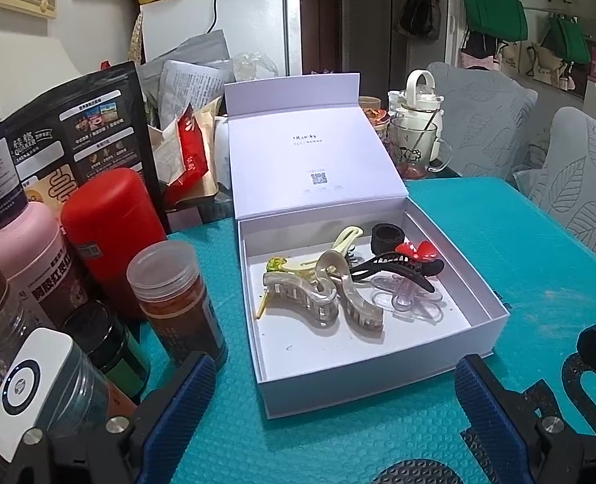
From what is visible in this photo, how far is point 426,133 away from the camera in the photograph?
1.737 feet

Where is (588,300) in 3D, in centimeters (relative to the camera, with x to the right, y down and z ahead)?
(37.2, 7.0, 30.0)

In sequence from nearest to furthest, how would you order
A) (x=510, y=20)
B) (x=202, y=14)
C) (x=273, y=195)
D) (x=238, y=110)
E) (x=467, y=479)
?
(x=467, y=479), (x=273, y=195), (x=238, y=110), (x=202, y=14), (x=510, y=20)

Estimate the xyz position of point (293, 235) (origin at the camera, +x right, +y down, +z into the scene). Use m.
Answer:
(-0.005, -0.008, 0.413)

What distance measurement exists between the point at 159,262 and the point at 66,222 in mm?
131

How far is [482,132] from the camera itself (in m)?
0.76

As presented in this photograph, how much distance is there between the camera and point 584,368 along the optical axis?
23.0 cm

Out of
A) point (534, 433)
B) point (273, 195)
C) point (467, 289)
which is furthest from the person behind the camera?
point (273, 195)

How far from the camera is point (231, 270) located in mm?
404

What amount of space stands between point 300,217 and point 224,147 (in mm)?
177

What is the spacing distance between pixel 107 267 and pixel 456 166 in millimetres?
869

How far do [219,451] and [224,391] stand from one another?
5.8 centimetres

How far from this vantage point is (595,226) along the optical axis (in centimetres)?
43.1

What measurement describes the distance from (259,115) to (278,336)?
0.35 meters

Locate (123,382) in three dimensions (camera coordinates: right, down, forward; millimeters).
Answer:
(-160, 122, 249)

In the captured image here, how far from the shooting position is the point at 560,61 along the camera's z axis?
5.139 ft

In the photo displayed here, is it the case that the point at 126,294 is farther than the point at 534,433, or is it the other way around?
the point at 126,294

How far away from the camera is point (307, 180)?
42.0cm

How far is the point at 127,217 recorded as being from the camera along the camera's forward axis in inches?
11.47

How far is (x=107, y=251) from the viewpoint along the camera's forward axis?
28.6cm

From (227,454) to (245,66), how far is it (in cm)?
75.9

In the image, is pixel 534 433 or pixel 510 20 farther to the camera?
pixel 510 20

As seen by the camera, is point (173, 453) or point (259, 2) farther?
point (259, 2)
